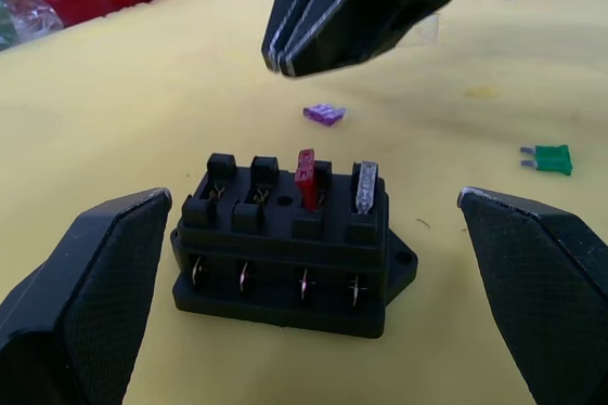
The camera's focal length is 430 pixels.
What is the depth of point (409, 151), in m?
0.21
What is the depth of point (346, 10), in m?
0.08
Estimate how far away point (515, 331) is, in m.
0.08
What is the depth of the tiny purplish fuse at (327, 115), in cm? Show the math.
Actual size: about 2.1 cm
Endpoints: (304, 108), (341, 119)
Size in pixels = sqrt((341 - 304)^2 + (119 - 108)^2) = 39 px
Distance from the camera = focal length * actual size / size in pixels = 430 * 2.1 / 39 = 23.2 cm
